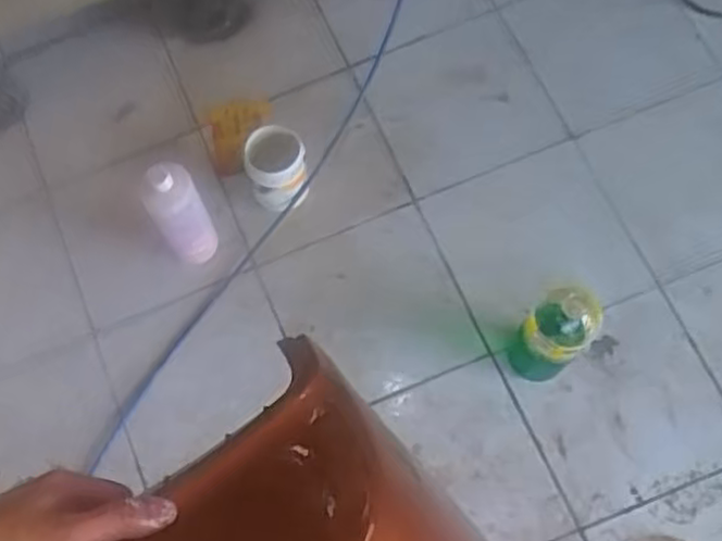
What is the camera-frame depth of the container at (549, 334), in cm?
111.5
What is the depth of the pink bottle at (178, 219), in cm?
116.4
